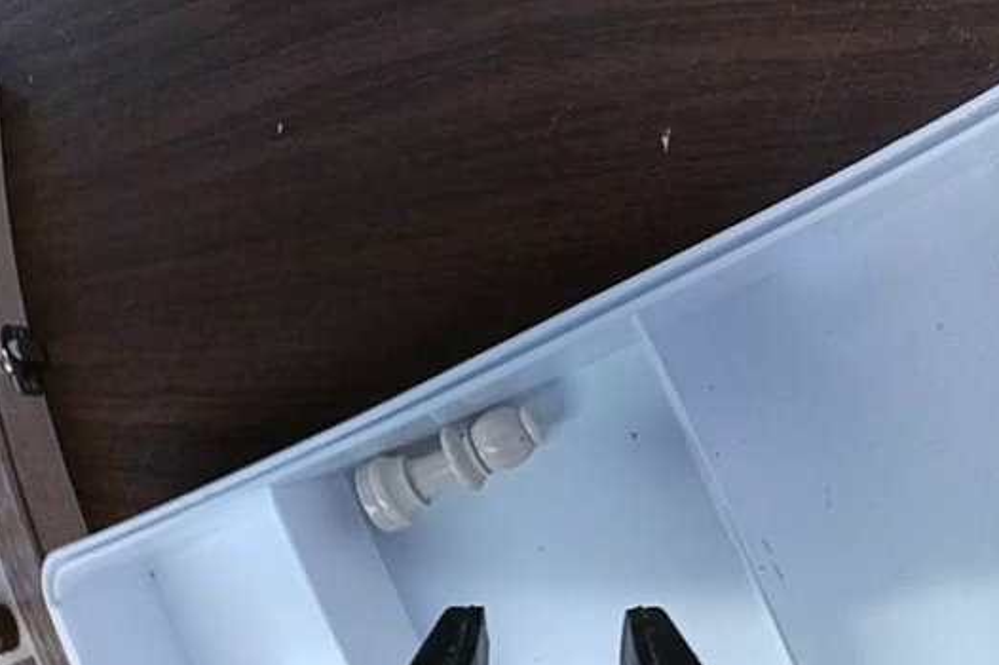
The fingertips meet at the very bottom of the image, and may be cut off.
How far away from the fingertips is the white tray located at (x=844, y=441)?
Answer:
3.1 inches, roughly.
